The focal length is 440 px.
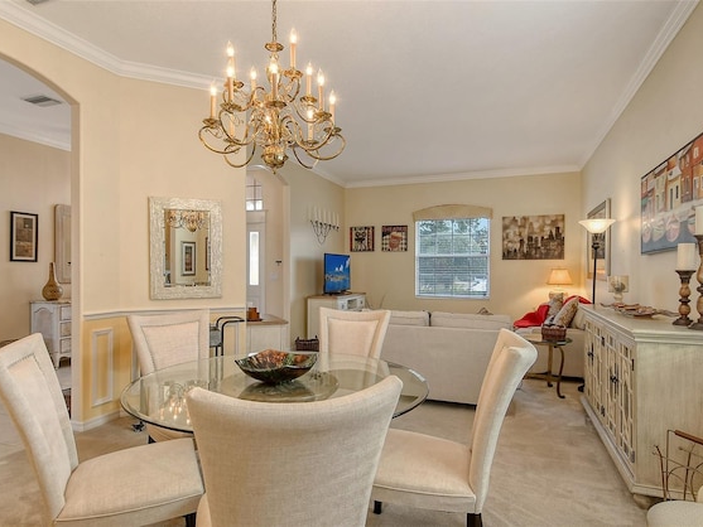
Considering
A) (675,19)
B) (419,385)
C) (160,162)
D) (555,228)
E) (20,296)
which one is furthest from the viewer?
(555,228)

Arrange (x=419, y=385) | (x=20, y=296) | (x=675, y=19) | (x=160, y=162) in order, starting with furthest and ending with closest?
1. (x=20, y=296)
2. (x=160, y=162)
3. (x=675, y=19)
4. (x=419, y=385)

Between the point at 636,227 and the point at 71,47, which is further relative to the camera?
the point at 636,227

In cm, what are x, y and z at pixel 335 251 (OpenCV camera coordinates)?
(-30, -21, 794)

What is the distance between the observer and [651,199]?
330 cm

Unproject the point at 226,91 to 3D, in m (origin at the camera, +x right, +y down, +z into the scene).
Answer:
(-0.61, -0.85, 2.15)

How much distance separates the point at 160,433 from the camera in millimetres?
2180

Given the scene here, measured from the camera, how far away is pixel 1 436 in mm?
3066

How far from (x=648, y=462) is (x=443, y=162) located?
515 cm

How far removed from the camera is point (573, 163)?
6.90 meters

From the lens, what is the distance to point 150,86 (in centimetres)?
357

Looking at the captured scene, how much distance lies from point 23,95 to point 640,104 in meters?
5.47

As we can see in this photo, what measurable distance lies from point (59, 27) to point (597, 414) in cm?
458

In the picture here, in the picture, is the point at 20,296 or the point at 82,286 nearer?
the point at 82,286

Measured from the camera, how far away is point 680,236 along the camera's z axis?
2709 millimetres

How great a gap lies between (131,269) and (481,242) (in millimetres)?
5697

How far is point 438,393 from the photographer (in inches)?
155

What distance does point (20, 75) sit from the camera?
3.60 m

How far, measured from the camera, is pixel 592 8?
9.01 feet

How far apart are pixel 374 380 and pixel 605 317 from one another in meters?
1.70

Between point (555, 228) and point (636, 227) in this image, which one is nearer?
point (636, 227)

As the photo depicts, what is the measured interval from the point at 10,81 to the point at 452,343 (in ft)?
14.6

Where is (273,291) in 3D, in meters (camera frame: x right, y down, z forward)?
(-1.21, 0.44, 6.81)
